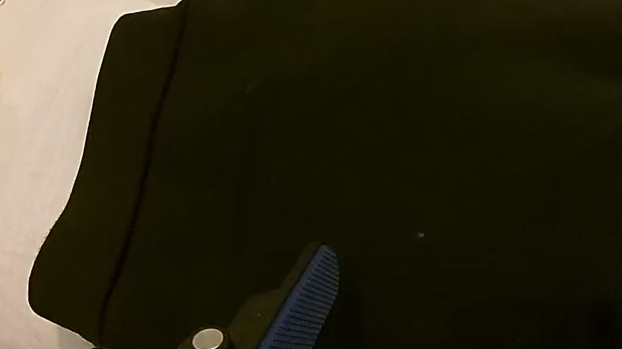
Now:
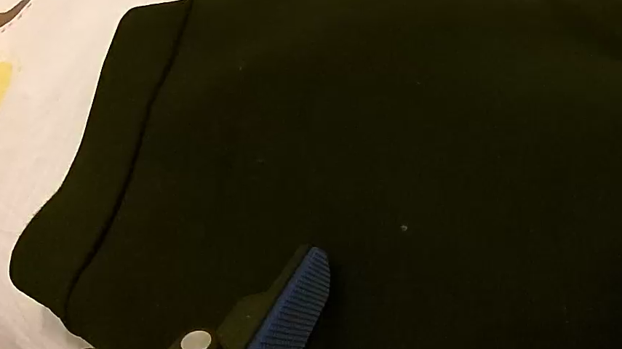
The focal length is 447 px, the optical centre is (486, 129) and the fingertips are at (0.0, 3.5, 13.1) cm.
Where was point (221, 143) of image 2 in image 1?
[234, 160]
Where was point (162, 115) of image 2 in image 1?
[170, 131]
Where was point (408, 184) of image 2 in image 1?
[413, 195]
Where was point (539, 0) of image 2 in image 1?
[526, 19]
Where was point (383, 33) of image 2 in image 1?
[380, 50]
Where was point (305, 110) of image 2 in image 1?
[312, 126]
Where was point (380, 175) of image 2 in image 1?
[387, 188]
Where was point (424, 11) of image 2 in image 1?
[417, 29]
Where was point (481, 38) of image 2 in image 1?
[470, 56]
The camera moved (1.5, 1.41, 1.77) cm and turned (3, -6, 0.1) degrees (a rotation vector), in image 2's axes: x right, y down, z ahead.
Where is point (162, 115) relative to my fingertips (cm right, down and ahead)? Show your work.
In image 1: (170, 131)
Lens distortion: too large to triangulate
Depth by eye ≈ 13.9 cm
Right of the camera ≈ -12.5 cm
Down from the camera ≈ -0.5 cm
Offset = (right, down, depth) − fingertips = (-12.5, -0.5, 13.9) − (0.0, 3.5, 13.1) = (-12.5, -4.0, 0.8) cm
Between the fingers? no
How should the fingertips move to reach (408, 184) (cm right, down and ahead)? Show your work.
In image 1: (413, 195)
Lens distortion: small
Corrected for the turn = (413, 195) rotated by (-3, 6, -0.1) degrees = (460, 218)
Disparity in x = 460 − 408 = 52 px
Pixels from centre = 460 − 486 = -26 px
Depth = (focal length × move right − pixels from centre × move ahead) / disparity = (447 × 1.5 − (-26) × 1.77) / 52 = (670.5 − (-46.02)) / 52 = 716.52 / 52 = 13.8 cm
Right of the camera = (x − centre x) × depth / focal length = (408 − 486) × 13.8 / 447 = -2.4 cm
Down from the camera = (y − centre y) × depth / focal length = (184 − 129) × 13.8 / 447 = 1.7 cm
Offset = (right, down, depth) − fingertips = (-2.4, 1.7, 13.8) − (0.0, 3.5, 13.1) = (-2.4, -1.8, 0.7) cm
Between the fingers? maybe
